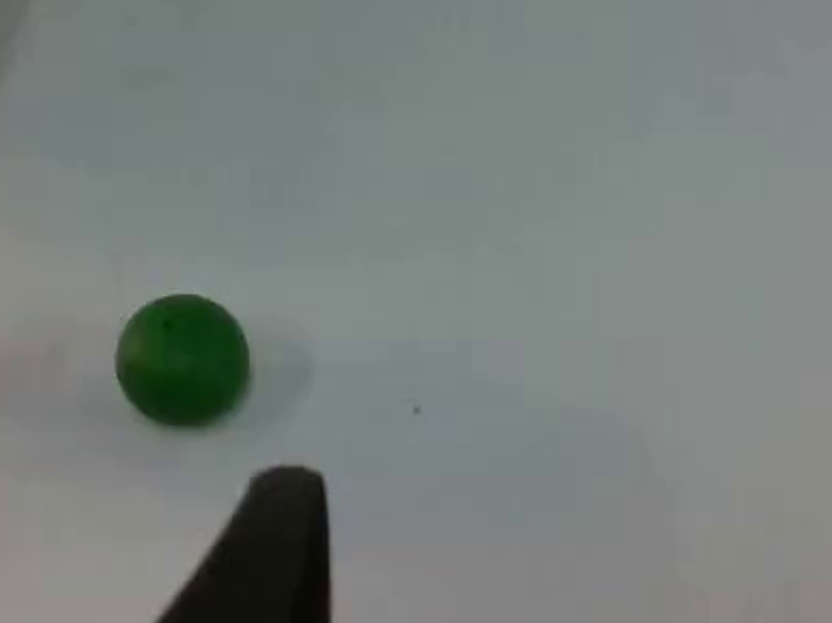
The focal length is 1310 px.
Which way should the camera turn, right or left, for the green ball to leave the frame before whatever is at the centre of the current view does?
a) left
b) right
b
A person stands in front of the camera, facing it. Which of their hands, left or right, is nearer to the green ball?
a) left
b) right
b
